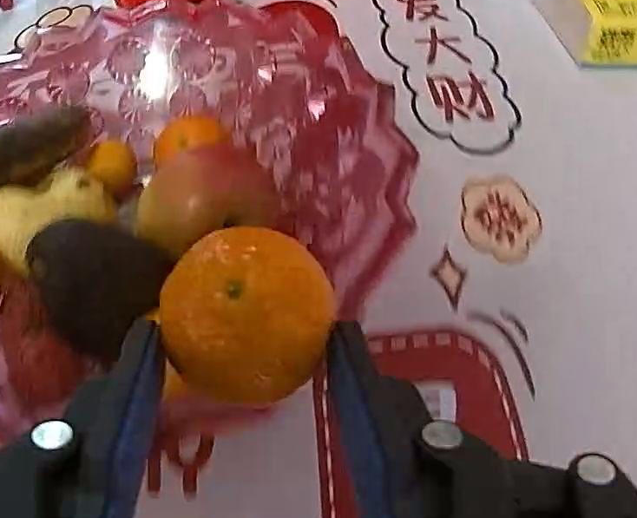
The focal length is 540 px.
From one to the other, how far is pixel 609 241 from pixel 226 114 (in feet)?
0.803

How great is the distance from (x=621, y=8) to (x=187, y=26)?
0.323 meters

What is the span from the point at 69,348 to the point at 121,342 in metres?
0.021

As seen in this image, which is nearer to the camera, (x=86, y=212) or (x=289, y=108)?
(x=86, y=212)

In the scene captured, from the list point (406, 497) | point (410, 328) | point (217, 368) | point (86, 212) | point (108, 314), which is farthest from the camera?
point (410, 328)

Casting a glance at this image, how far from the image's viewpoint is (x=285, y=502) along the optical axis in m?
0.217

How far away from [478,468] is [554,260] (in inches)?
9.07

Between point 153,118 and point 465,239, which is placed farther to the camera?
point 153,118

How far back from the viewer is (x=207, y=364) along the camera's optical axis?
0.107m

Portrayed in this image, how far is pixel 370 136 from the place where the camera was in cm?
24.4

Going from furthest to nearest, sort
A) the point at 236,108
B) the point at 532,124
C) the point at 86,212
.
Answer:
the point at 532,124 > the point at 236,108 > the point at 86,212

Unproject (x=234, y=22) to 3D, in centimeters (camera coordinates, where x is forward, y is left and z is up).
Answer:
(29.4, 4.8, 14.2)

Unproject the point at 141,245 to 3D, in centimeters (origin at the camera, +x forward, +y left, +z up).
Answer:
(20.4, 7.1, 0.4)

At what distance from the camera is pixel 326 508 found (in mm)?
216

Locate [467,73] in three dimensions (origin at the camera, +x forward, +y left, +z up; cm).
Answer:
(36.0, -11.2, 13.1)

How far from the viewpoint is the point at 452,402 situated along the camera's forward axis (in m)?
0.241

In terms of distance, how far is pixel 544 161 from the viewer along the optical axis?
316mm

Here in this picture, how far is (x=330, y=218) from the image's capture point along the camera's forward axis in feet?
0.816

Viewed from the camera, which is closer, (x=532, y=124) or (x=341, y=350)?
(x=341, y=350)

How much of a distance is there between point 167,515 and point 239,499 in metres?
0.033

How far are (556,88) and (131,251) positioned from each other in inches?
12.57

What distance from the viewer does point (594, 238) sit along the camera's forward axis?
0.936 ft

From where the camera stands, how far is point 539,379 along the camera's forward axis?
245mm
